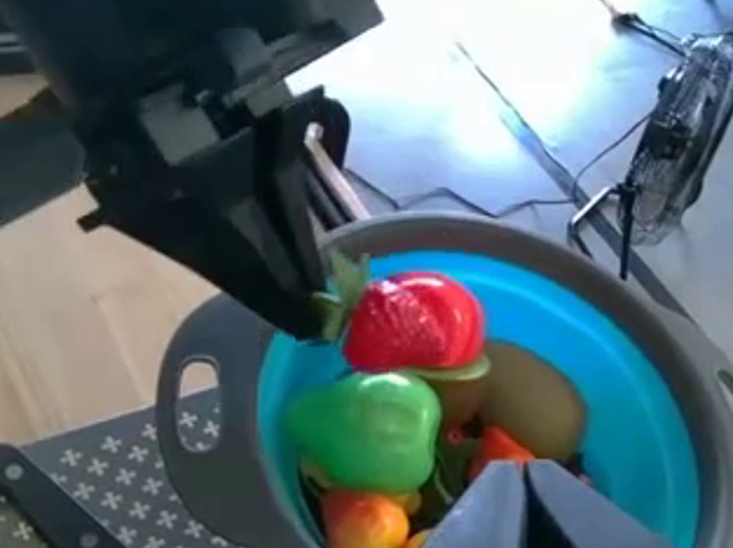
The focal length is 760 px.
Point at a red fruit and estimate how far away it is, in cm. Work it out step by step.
Position in the image: (415, 329)
Edge pixels: (410, 272), (414, 366)
Span in the image = √((414 - 410)² + (366 - 272)²) = 94 px
Real span ≈ 4.0 cm
Depth = focal length × real span / span in the image = 760 × 4.0 / 94 = 32.3 cm
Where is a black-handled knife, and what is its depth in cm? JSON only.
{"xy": [5, 476], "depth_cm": 27.9}
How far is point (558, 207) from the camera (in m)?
2.192
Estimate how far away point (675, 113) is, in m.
1.856
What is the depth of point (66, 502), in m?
0.280
